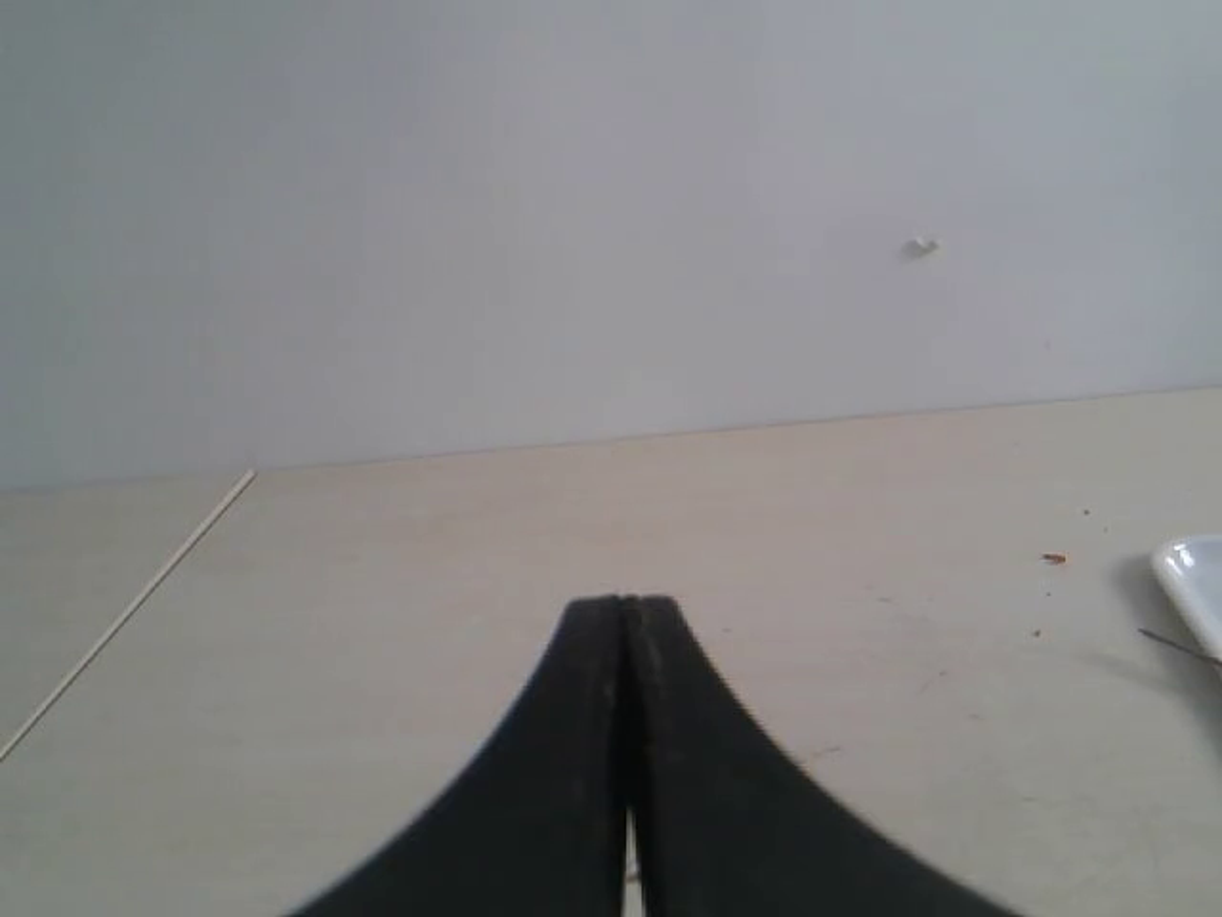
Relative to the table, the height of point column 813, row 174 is 7.2in.
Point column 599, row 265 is 5.5in above the table.
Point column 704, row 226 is 6.2in above the table.
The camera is 11.6in above the table.
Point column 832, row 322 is 3.1in above the table.
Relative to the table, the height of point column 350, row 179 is 8.5in.
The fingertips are 8.6in off the table.
